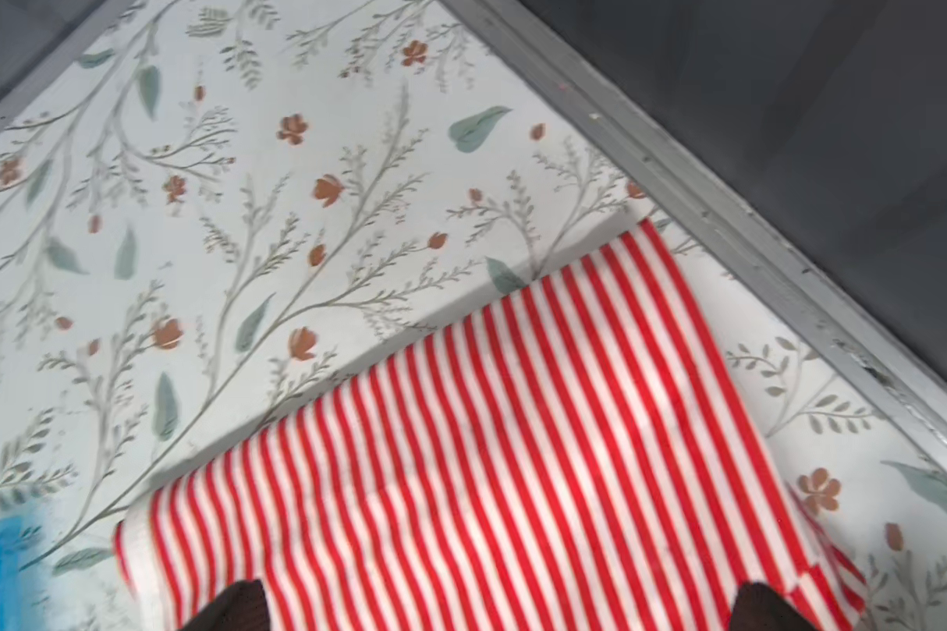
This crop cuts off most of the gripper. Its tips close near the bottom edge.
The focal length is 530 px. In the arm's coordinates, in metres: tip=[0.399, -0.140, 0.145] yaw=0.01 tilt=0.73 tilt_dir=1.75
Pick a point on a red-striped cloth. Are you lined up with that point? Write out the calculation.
Red-striped cloth: at (503, 526)
Spot straight below the gripper: (551, 529)
Error right in the image ~ -0.020 m
Error up in the image ~ 0.000 m
Image right, in the arm's axes = (cos(yaw), sin(yaw)) = (cos(0.01), sin(0.01)) = (1.000, 0.010)
Image up, in the arm's axes = (-sin(yaw), cos(yaw)) = (-0.010, 1.000)
Move = error right * image right + error up * image up = -0.020 * (1.000, 0.010) + 0.000 * (-0.010, 1.000) = (-0.020, 0.000) m
New position = tip + move = (0.399, -0.140) + (-0.020, 0.000) = (0.379, -0.140) m
Distance to move = sqrt((-0.020)**2 + 0.000**2) = 0.02000 m
Lined up (within 0.02 m)? 0.02000 >= 0.02, so no
